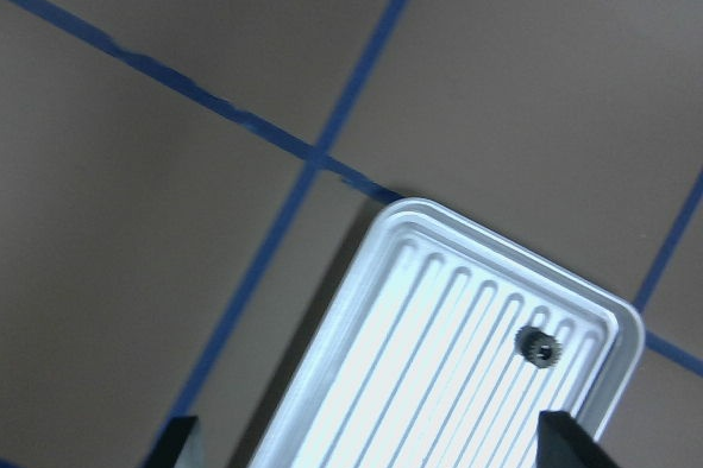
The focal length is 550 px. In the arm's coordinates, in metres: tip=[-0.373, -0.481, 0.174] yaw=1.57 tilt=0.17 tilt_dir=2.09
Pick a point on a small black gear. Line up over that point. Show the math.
Small black gear: at (540, 347)
Spot straight below the gripper: (300, 315)
Offset right in the picture ≈ 0.157 m
Offset up in the picture ≈ -0.029 m
Picture right, in the arm's axes = (cos(yaw), sin(yaw)) = (cos(1.57), sin(1.57)) = (0.001, 1.000)
Picture up, in the arm's axes = (-sin(yaw), cos(yaw)) = (-1.000, 0.001)
Move = offset right · picture right + offset up · picture up = 0.157 · (0.001, 1.000) + (-0.029) · (-1.000, 0.001) = (0.029, 0.157) m
Goal = tip + move = (-0.373, -0.481) + (0.029, 0.157) = (-0.344, -0.324) m
Distance to move = √(0.029² + 0.157²) = 0.160 m
Lined up already (within 0.02 m)? 0.160 ≥ 0.02, so no
